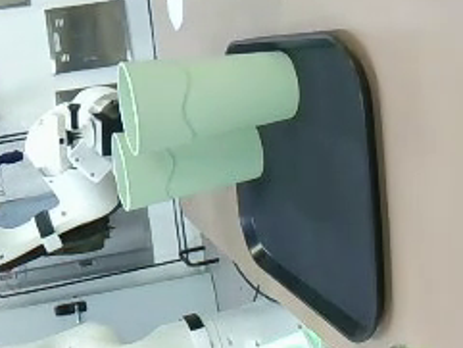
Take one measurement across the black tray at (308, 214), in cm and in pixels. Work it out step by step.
Actual span ≈ 26.7 cm
Opposite edges: (295, 35), (319, 314)
Span in the image = √((319 − 295)² + (314 − 35)²) = 280 px
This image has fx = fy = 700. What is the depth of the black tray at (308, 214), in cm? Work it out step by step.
Distance from the camera = focal length × actual span / span in the image = 700 × 26.7 / 280 = 66.8 cm
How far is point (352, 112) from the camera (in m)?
0.538
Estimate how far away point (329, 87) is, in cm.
57.3
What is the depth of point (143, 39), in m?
4.403
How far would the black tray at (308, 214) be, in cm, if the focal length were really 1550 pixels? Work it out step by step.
Distance from the camera = focal length × actual span / span in the image = 1550 × 26.7 / 280 = 147.8 cm
